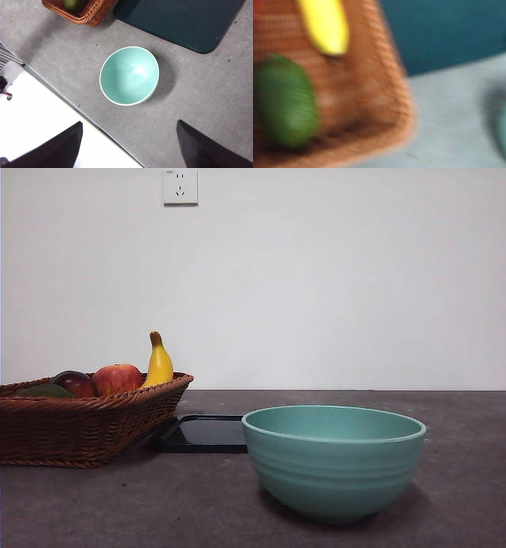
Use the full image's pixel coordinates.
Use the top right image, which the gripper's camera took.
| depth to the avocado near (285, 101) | 11 inches |
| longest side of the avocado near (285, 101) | 3 inches |
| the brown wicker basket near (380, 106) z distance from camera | 14 inches |
